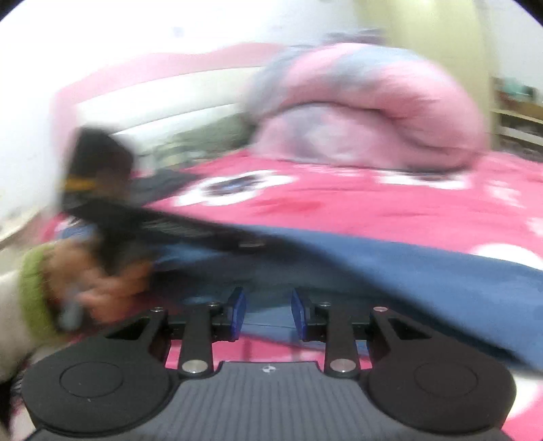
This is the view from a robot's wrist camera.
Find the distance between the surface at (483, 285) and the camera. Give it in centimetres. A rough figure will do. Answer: Roughly 18 centimetres.
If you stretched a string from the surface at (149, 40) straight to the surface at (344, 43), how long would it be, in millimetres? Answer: Roughly 894 millimetres.
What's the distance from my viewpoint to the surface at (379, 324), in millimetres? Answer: Roughly 75 millimetres.
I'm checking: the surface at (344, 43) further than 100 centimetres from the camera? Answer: No.
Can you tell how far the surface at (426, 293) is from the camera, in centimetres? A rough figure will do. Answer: Roughly 20 centimetres.
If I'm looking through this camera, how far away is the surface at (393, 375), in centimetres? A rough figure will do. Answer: Roughly 5 centimetres.
